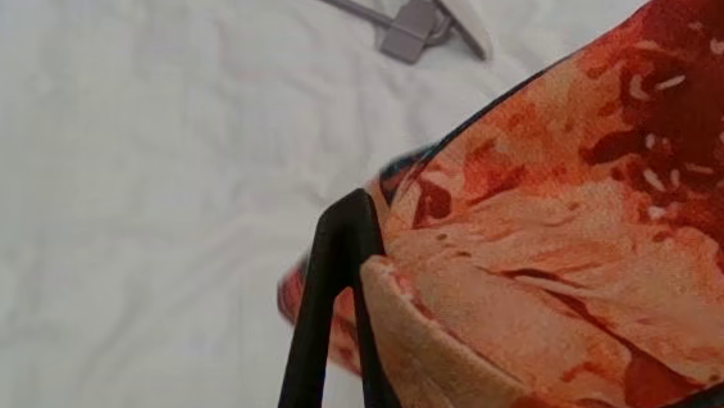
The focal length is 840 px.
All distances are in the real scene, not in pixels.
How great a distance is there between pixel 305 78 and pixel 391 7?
9.6 cm

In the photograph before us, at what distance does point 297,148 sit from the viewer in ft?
1.862

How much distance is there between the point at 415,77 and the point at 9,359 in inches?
13.15

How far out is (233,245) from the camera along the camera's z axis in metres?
0.523

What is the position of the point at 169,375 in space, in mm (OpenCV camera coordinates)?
(-113, 100, 473)

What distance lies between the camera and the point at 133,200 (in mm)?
535

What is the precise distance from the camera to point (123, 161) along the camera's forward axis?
21.69 inches

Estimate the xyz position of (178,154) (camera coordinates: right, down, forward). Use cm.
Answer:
(-12.5, -3.3, 55.8)

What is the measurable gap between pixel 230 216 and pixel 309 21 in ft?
0.581

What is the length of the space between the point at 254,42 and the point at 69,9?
0.462ft

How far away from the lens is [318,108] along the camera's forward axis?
58.6cm

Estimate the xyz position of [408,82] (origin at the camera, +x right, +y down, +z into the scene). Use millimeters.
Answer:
(32, -86, 603)

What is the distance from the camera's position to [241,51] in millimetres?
608

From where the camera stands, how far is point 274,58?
60.6cm

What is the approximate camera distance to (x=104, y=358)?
0.475 metres

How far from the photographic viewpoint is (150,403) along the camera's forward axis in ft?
1.515
